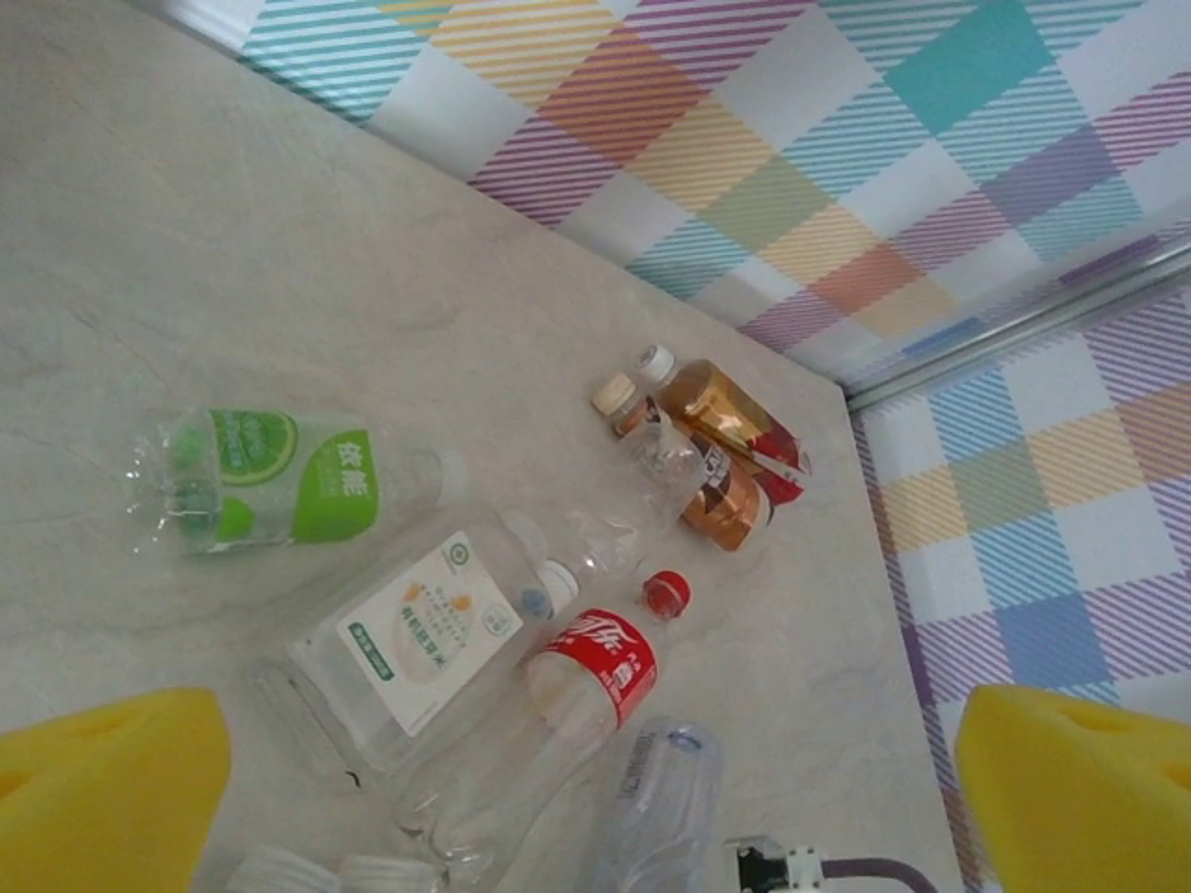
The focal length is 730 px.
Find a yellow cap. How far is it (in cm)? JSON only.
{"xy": [618, 389], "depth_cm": 55.0}
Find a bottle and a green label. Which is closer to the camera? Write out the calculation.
Bottle: at (469, 804), depth ≈ 36.6 cm
Green label: at (337, 506), depth ≈ 33.0 cm
Depths: 33.0 < 36.6
Closer to the camera: green label
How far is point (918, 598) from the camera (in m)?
0.857
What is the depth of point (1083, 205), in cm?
66.2
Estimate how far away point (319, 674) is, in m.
0.299
